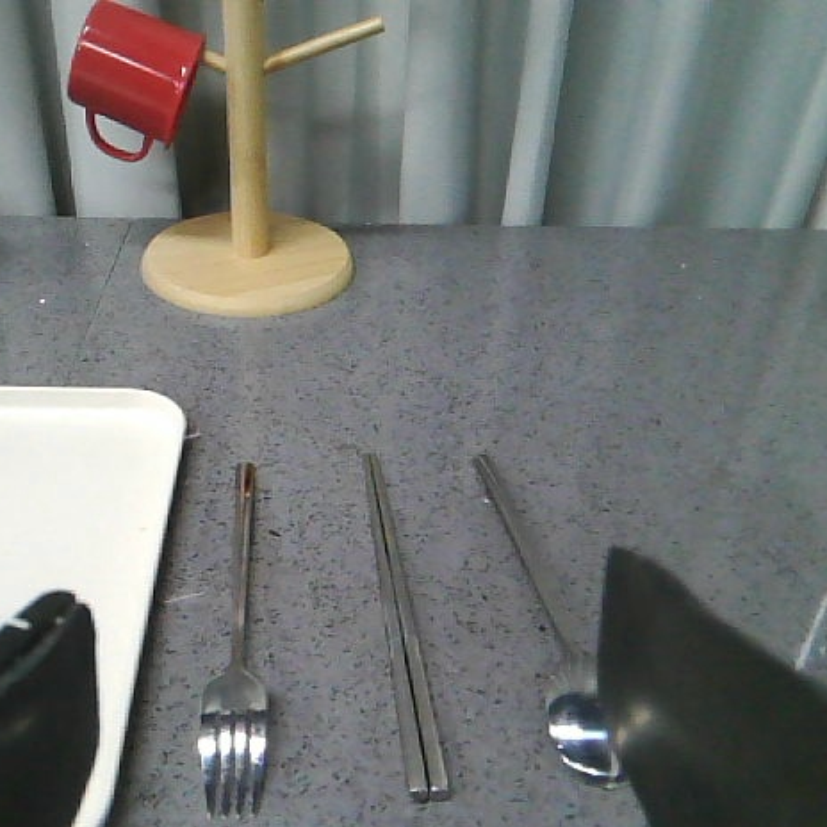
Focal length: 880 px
(1) Give the pixel coordinates of a fork. It may not be in the frame, in which case answer 'missing'.
Solution: (239, 669)
(2) Is there a spoon in view?
Solution: Yep.
